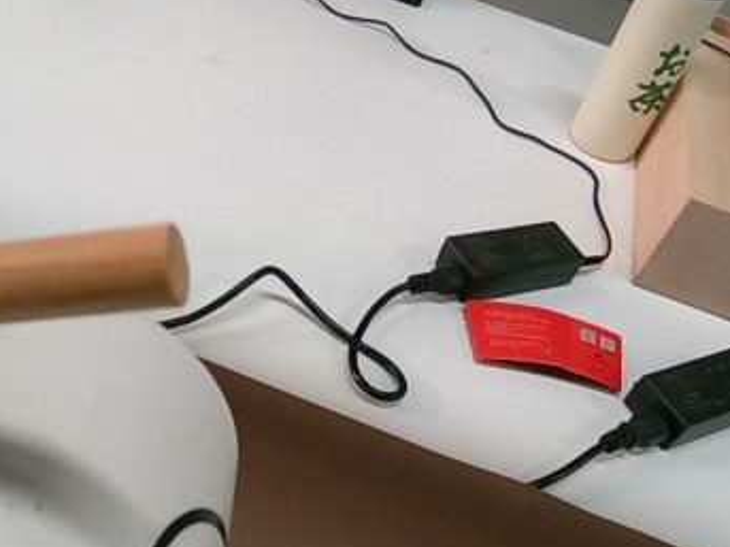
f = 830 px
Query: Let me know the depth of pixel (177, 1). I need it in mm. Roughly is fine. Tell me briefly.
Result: Pixel (177, 1) sits about 855 mm away.
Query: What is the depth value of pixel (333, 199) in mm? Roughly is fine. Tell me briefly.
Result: Roughly 681 mm.
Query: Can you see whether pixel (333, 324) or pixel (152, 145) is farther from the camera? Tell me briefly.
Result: Pixel (152, 145) sits farther back.
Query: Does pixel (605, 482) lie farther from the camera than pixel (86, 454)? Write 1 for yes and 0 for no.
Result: 1
